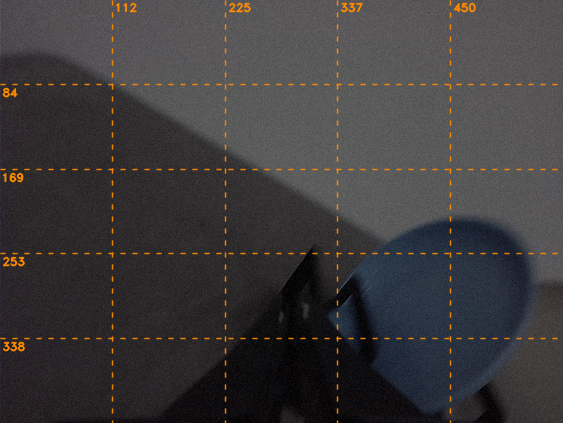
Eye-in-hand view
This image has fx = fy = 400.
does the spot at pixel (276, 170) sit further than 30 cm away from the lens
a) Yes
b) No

a)

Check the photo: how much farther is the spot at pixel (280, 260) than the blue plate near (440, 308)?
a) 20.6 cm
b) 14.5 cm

b)

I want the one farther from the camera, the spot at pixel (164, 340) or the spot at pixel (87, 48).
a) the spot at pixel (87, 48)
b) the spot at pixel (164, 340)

a)

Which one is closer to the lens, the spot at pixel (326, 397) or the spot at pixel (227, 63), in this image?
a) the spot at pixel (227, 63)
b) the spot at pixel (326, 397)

b)

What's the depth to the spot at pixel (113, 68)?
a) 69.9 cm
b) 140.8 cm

a)

